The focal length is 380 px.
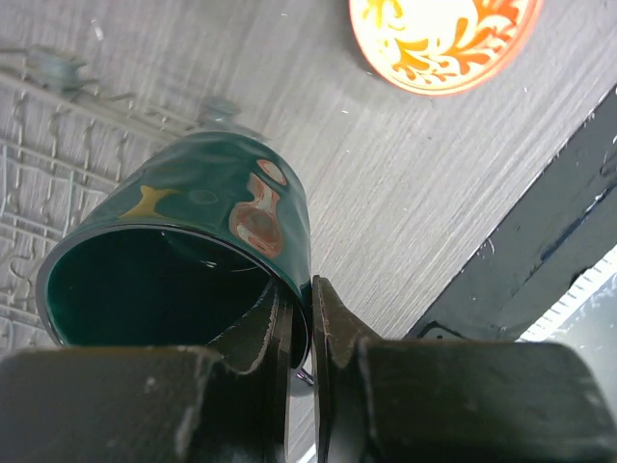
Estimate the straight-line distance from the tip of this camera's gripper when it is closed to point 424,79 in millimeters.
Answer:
183

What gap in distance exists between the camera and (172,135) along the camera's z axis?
323 mm

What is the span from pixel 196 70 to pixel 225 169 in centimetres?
20.5

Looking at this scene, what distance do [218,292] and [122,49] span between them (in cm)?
23.0

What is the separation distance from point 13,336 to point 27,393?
0.507 meters

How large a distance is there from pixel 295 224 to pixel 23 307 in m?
0.410

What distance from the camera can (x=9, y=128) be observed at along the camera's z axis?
32.6 centimetres

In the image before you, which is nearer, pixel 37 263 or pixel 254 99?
pixel 254 99

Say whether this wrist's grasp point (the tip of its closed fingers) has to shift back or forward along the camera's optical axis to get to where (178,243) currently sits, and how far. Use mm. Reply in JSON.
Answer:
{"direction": "forward", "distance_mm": 45}

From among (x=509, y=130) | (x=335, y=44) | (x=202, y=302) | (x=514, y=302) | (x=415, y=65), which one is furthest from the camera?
(x=514, y=302)

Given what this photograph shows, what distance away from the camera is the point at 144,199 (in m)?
0.116

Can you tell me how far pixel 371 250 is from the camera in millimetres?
362

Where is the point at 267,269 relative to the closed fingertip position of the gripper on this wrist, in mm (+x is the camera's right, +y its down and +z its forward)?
(-9, -8, -37)

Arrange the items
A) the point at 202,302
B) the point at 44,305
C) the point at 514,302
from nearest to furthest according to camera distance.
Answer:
the point at 44,305
the point at 202,302
the point at 514,302

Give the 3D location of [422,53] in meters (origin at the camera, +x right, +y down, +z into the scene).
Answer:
(0.082, -0.130, 0.272)

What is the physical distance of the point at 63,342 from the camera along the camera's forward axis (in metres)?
0.128

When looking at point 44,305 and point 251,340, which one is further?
point 44,305

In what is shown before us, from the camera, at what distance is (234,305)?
0.599ft

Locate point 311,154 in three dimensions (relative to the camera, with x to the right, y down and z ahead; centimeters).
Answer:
(0.2, -6.8, 32.6)

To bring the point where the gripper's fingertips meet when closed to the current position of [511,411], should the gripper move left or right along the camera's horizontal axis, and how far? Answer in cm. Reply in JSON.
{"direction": "right", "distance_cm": 2.0}

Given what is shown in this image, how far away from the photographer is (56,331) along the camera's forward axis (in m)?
0.125

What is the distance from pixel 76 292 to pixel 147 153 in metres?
0.228

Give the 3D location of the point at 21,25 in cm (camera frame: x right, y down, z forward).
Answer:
(-22.4, -16.2, 29.3)

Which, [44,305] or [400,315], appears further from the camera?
[400,315]

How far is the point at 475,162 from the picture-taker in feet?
1.062

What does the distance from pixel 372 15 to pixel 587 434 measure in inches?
11.02

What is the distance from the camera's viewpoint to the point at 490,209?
341 mm
